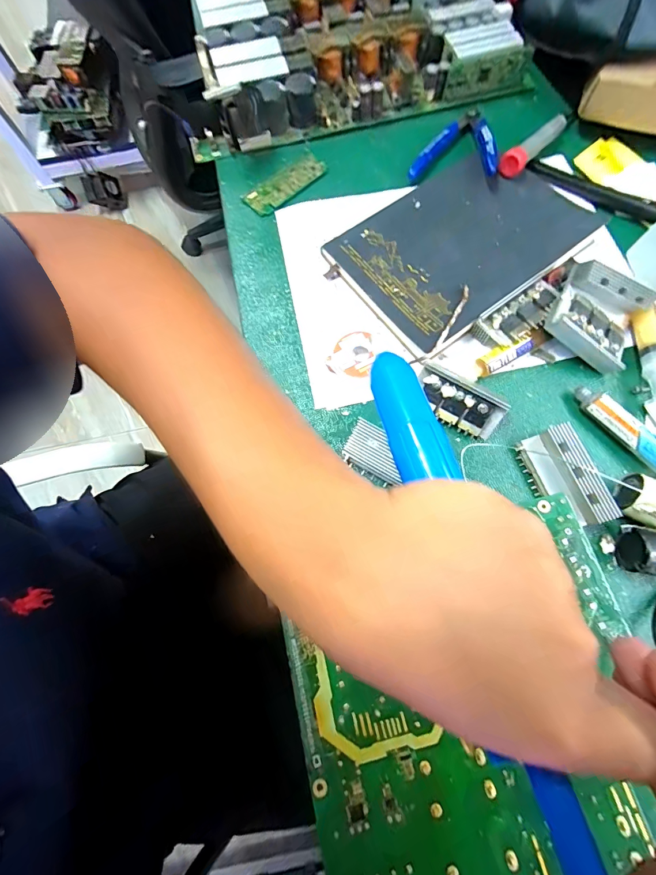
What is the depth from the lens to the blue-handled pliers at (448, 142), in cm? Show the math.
Edges: (409, 169), (498, 169)
Actual span parallel to the image plane ≈ 8.7 cm
Span in pixels = 498 − 409 = 89 px
Focal length ≈ 360 px
Depth = focal length × actual span / span in pixels = 360 × 8.7 / 89 = 35.2 cm
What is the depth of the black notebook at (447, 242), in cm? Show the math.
Edges: (369, 307), (544, 180)
Actual span parallel to the image plane ≈ 19.2 cm
Span in pixels = √((544 − 369)² + (307 − 180)²) = 216 px
Depth = focal length × actual span / span in pixels = 360 × 19.2 / 216 = 32.0 cm
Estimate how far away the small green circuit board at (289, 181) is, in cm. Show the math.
Edges: (251, 209), (319, 160)
Actual span parallel to the image plane ≈ 8.3 cm
Span in pixels = √((319 − 251)² + (209 − 160)²) = 84 px
Depth = focal length × actual span / span in pixels = 360 × 8.3 / 84 = 35.6 cm
